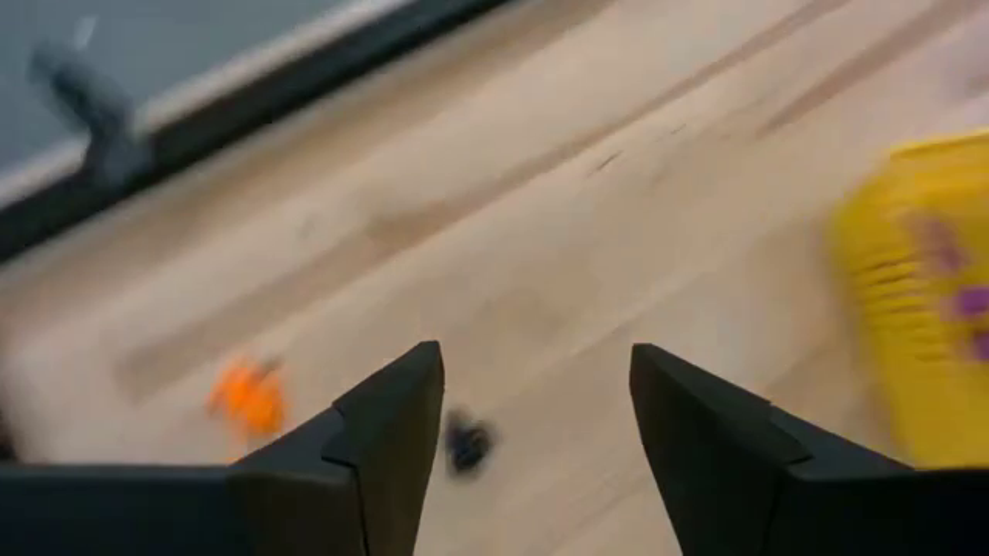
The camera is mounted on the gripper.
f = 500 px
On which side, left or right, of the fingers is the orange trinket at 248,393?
Left, that's it.
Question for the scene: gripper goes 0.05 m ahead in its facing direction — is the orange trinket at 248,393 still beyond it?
yes
